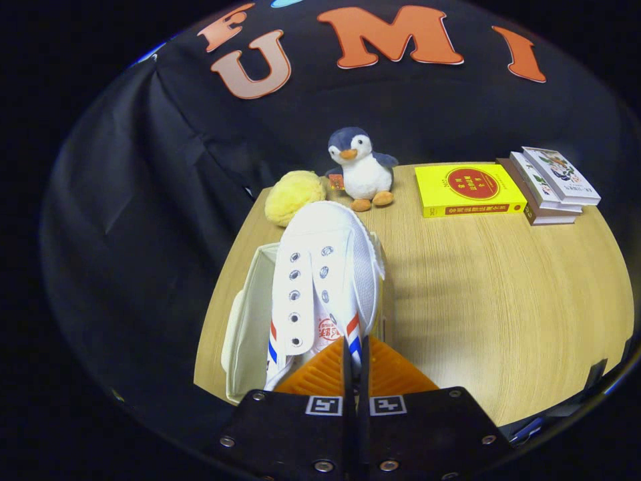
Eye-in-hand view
* **the yellow plush ball located at [291, 196] z distance from camera:** 20.5 inches.
* **straight-line distance the yellow book located at [465, 190] to the penguin plush located at [358, 168]:** 10.3 inches.
* **point [323, 113] compared to the cream storage box located at [248, 321], nearer:** The cream storage box located at [248, 321].
* **depth separation point [453, 303] to the penguin plush located at [358, 168]:** 6.7 inches.
